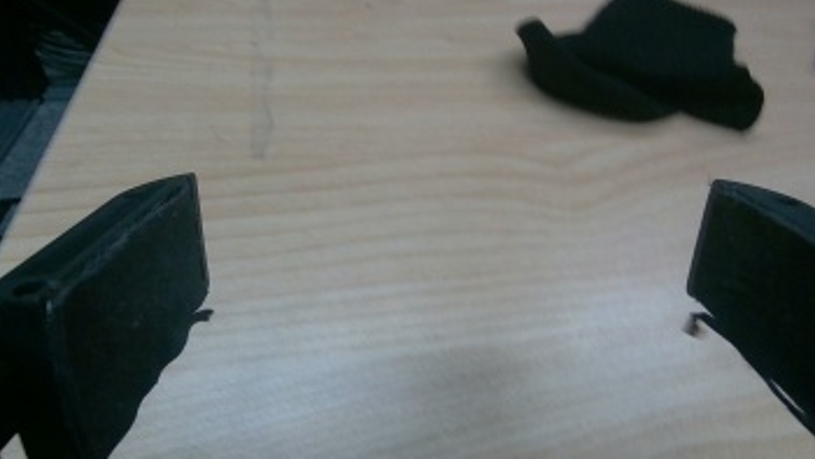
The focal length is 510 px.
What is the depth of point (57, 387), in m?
0.056
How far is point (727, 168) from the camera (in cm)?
21.3
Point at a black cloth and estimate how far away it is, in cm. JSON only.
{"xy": [646, 68], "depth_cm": 23.4}
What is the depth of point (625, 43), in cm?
25.5
